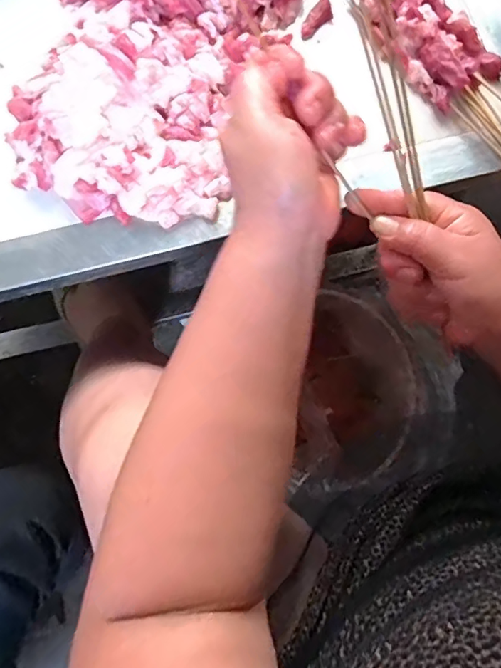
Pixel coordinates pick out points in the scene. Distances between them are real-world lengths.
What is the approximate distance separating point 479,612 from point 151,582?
0.157 m

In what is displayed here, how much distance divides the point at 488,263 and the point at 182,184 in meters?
0.221

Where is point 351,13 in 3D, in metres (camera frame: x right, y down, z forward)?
(0.084, -0.270, 0.364)

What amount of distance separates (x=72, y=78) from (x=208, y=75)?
96mm

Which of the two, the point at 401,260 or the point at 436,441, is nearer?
the point at 401,260

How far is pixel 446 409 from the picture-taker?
1.889 ft

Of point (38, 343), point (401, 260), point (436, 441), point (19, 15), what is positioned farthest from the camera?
point (38, 343)

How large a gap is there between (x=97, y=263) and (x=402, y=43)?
29.3 cm

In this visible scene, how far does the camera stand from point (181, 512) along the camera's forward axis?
248 millimetres

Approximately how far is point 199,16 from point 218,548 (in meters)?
0.372

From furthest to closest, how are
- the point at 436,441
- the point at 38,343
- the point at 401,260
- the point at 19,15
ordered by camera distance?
the point at 38,343 > the point at 436,441 > the point at 19,15 > the point at 401,260

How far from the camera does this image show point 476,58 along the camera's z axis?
339 mm

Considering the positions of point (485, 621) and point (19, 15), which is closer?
point (485, 621)

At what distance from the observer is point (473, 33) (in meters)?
0.342

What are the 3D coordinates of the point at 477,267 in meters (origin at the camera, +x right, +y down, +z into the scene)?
(0.140, -0.042, 0.283)

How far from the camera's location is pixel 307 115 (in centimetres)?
26.1

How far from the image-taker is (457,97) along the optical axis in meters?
0.341

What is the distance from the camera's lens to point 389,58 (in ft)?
1.165

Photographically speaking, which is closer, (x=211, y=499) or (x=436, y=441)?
(x=211, y=499)

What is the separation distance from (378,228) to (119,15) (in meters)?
0.252

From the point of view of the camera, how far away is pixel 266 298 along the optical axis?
0.843 ft

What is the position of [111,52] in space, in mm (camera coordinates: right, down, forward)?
(-99, -203, 336)

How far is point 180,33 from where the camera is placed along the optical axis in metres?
0.353
